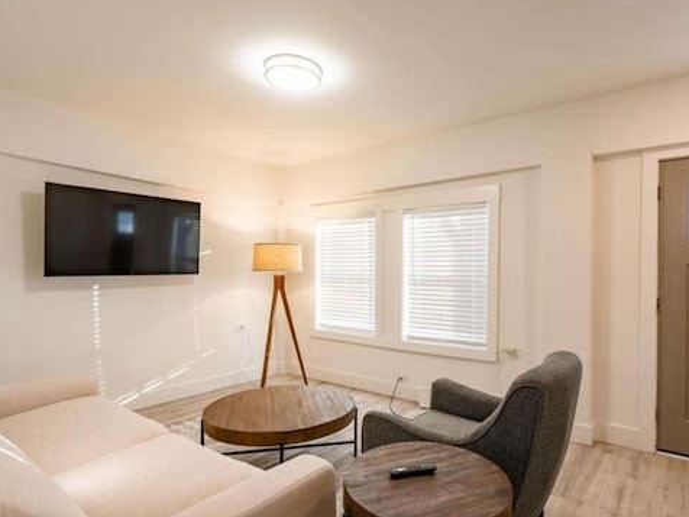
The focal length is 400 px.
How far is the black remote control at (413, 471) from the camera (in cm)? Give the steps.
Opposite edges: (389, 474), (436, 469)
Real size across the view ≈ 17.9 cm
Size in pixels = sqrt((436 - 389)^2 + (474 - 469)^2) = 47 px
Depth = focal length * real size / size in pixels = 400 * 17.9 / 47 = 152.3 cm
